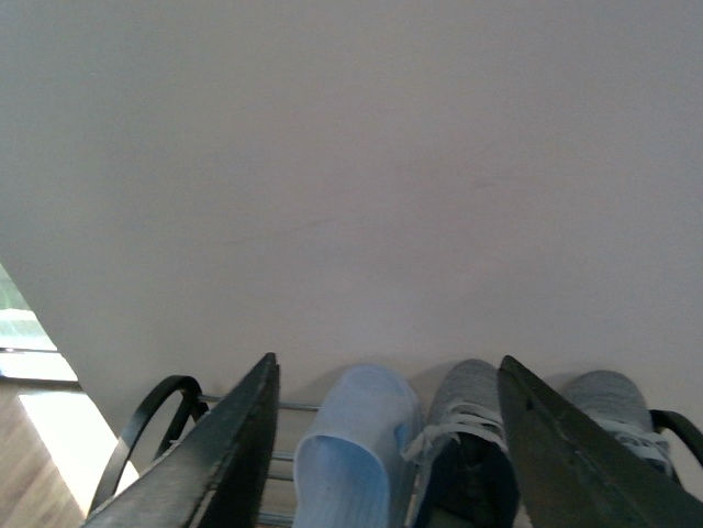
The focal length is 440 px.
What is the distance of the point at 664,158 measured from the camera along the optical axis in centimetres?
31.2

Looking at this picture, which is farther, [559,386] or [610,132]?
[559,386]

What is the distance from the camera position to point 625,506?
0.059 metres

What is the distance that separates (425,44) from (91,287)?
16.30 inches

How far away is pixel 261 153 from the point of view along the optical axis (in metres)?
0.351

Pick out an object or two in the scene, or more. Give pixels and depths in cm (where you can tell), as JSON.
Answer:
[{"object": "sandal", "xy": [354, 451]}, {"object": "sneakers", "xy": [466, 451], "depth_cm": 33.3}]

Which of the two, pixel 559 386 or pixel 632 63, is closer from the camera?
pixel 632 63

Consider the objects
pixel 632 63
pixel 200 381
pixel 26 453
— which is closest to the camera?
pixel 632 63

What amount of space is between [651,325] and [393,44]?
1.088ft

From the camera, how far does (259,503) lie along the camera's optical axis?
0.087 meters

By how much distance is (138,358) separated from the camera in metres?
0.529

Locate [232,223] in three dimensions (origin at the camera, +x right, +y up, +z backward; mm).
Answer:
(-108, 41, -395)

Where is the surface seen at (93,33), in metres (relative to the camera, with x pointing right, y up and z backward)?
(-0.189, 0.172, -0.317)

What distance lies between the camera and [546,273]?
0.376 m

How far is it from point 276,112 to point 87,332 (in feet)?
1.221

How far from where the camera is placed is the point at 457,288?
1.308 feet

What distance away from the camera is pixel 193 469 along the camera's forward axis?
6.4cm

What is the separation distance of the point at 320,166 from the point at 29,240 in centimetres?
32.5
